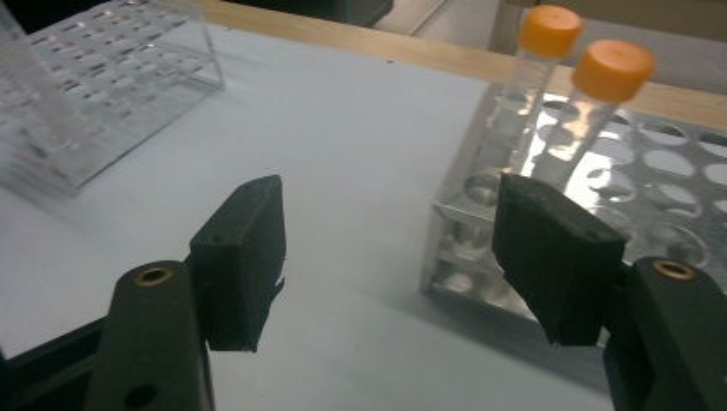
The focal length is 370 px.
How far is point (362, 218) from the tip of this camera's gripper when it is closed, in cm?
12.8

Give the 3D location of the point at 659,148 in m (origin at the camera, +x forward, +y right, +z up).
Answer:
(0.167, 0.134, 0.026)

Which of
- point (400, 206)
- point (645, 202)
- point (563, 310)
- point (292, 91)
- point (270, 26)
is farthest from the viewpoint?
point (270, 26)

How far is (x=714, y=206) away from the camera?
0.473 feet

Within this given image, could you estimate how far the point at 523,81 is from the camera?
0.15m

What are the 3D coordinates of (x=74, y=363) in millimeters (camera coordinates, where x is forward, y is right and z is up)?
(62, -48, -27)

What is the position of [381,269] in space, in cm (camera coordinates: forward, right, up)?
(21.5, 1.1, -3.7)

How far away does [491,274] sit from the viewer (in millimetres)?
168

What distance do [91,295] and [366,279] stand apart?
0.15 m

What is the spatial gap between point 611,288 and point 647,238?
8.6cm

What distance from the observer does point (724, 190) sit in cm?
14.9

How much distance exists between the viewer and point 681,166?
0.16m

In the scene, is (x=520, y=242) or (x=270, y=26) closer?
(x=520, y=242)

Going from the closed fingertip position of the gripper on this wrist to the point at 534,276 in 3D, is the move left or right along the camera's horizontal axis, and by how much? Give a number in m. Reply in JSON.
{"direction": "right", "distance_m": 0.030}

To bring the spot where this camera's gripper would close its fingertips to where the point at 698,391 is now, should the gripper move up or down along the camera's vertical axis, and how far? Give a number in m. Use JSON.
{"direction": "down", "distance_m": 0.016}

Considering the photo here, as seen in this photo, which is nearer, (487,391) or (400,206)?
(487,391)

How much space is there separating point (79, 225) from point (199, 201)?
76 mm

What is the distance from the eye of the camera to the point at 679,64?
66.03 inches

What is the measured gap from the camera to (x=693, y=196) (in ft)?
0.48

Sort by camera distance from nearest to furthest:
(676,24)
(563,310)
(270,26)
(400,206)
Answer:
(563,310) → (400,206) → (270,26) → (676,24)

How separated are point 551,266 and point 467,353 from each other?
0.12 m

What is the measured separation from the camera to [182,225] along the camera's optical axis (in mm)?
239

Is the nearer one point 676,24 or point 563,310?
point 563,310

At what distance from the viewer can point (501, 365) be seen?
178 mm

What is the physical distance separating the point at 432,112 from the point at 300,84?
12.5 cm

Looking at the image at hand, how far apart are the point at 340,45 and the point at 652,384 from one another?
441 millimetres

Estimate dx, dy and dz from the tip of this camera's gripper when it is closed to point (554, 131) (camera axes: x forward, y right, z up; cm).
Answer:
(3.0, 6.5, 3.5)
